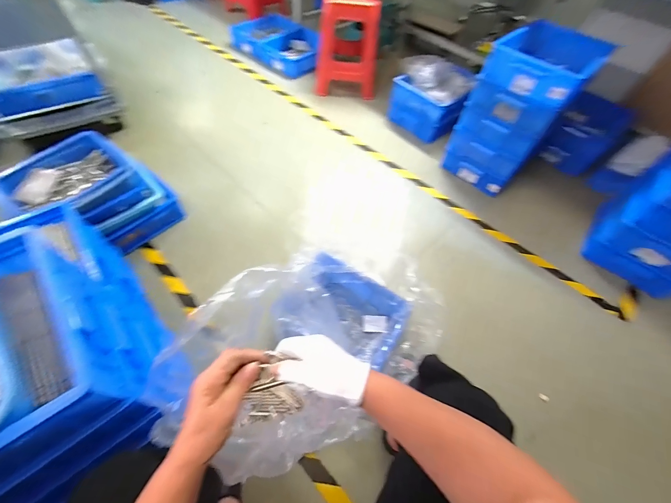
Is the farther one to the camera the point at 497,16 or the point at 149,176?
the point at 497,16

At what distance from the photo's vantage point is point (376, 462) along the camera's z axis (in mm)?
670

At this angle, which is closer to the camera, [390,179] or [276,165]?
[276,165]

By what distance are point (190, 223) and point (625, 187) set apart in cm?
155.6

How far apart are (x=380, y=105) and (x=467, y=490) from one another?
1663 millimetres

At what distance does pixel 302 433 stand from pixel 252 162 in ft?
3.026

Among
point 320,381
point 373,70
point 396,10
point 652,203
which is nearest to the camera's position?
point 320,381

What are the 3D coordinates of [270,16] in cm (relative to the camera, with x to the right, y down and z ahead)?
(-47.0, -169.1, 204.4)

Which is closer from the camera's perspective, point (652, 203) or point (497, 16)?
point (652, 203)

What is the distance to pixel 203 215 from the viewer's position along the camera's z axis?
1060 millimetres

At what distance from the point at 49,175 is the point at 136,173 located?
0.222 metres

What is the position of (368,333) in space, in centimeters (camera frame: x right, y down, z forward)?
(10.3, 25.6, 88.8)

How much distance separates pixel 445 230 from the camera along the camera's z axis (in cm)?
124.1

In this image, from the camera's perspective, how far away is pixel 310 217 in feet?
3.634

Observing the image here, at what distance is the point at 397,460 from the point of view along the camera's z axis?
44.4 centimetres

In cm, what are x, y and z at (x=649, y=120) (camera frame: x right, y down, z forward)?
(142.3, -59.5, 128.6)

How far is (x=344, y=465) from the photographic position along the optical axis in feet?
2.267

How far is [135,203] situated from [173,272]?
0.822 ft

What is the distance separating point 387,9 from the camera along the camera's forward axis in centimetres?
178.9

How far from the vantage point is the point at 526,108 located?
97.2 cm

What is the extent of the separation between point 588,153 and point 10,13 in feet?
7.079

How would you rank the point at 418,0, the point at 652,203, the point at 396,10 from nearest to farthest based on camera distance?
1. the point at 652,203
2. the point at 396,10
3. the point at 418,0

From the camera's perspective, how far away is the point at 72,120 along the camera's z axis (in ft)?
3.965
